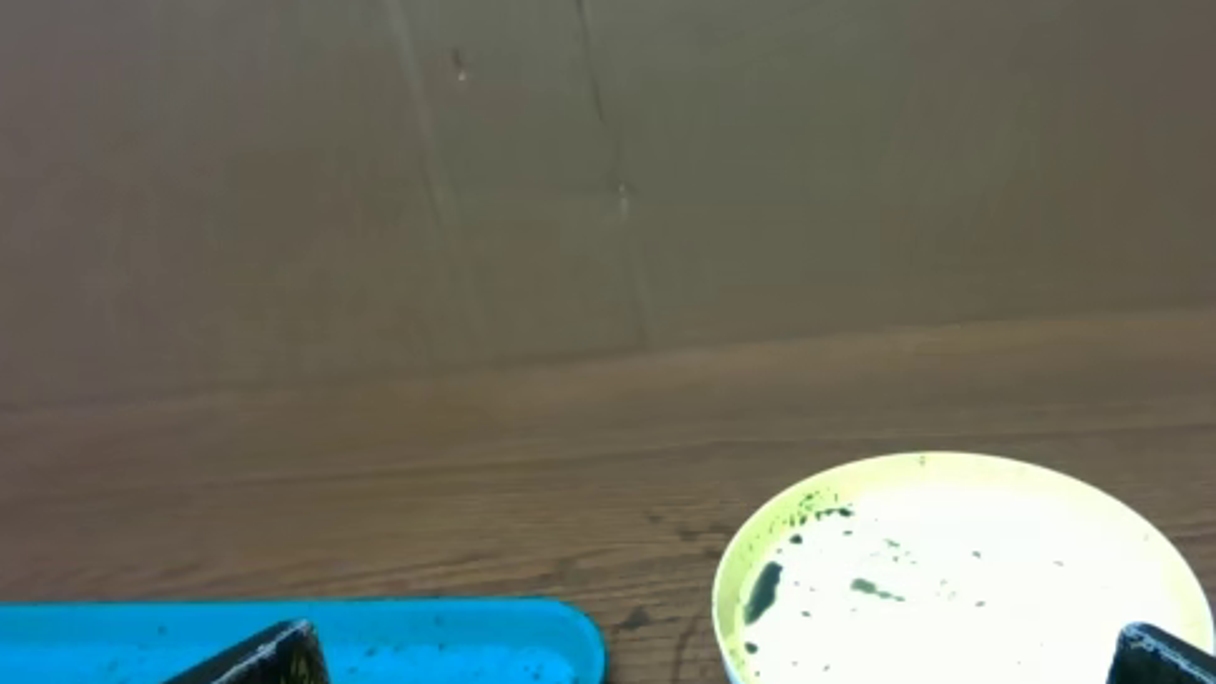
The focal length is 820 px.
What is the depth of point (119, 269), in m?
0.70
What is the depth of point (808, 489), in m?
0.39
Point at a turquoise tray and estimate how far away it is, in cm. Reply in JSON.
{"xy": [465, 675], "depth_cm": 35.3}
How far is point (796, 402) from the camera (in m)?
0.54
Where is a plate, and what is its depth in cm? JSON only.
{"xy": [933, 582], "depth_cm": 34.3}
